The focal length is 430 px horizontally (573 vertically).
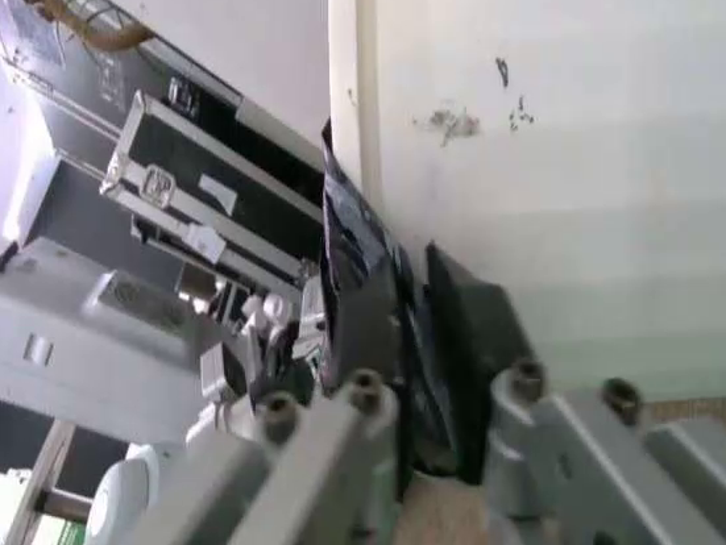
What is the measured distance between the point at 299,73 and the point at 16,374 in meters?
1.26

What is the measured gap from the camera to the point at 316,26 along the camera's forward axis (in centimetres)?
65.4

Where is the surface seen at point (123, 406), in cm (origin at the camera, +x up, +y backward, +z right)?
(-34.9, -147.9, -83.3)

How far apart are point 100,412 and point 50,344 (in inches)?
9.20

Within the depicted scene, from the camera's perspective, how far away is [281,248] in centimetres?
129.0

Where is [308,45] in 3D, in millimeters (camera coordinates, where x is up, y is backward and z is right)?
(274, -688, -87)

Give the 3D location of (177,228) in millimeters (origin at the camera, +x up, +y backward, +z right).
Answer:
(89, -1158, -503)

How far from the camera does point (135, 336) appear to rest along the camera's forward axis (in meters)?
1.50

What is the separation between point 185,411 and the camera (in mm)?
1553

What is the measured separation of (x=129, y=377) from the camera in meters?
1.47

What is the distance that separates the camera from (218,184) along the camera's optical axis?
1200mm

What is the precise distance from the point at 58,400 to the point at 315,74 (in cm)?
127.7

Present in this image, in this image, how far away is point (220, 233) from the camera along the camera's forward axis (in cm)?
120.8

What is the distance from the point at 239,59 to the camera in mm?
765

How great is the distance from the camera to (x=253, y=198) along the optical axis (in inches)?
48.96
